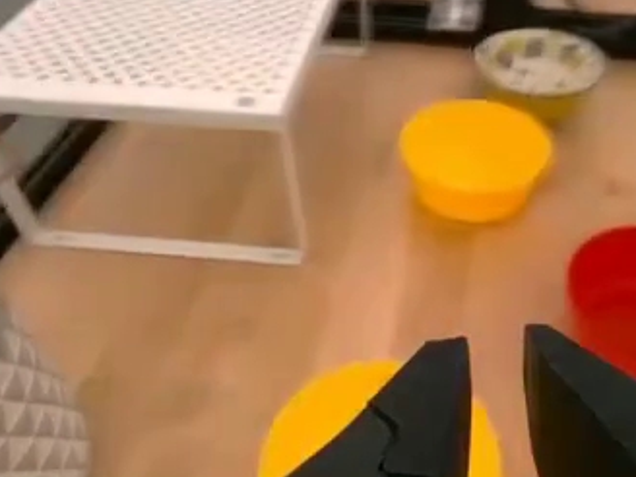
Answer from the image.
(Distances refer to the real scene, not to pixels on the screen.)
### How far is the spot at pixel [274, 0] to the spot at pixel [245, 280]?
208 millimetres.

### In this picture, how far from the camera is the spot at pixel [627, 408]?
68 millimetres.

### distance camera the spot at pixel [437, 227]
487 millimetres.

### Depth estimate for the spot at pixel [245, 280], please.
470 millimetres.

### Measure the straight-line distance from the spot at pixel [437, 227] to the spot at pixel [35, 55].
299 millimetres.

